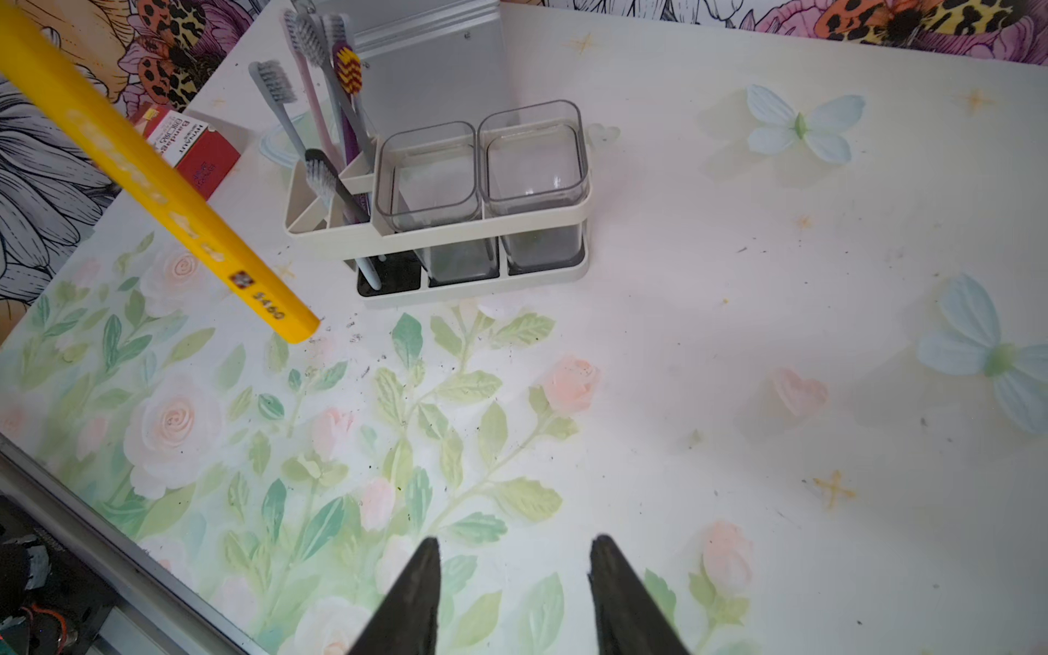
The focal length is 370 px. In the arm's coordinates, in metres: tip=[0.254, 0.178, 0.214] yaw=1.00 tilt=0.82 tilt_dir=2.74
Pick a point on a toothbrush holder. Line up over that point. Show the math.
Toothbrush holder: at (482, 224)
Spot straight below the gripper: (560, 505)
Error right in the picture ≈ -0.046 m
Error up in the picture ≈ 0.179 m
Picture right, in the arm's axes = (cos(yaw), sin(yaw)) = (cos(1.00), sin(1.00)) = (0.540, 0.841)
Picture up, in the arm's axes = (-sin(yaw), cos(yaw)) = (-0.841, 0.540)
Move = error right × picture right + error up × picture up = -0.046 × (0.540, 0.841) + 0.179 × (-0.841, 0.540) = (-0.175, 0.058) m
Target = tip + move = (0.254, 0.178) + (-0.175, 0.058) = (0.079, 0.236) m
Distance to move = √((-0.175)² + 0.058²) = 0.184 m
Lined up already (within 0.02 m)? 0.184 ≥ 0.02, so no
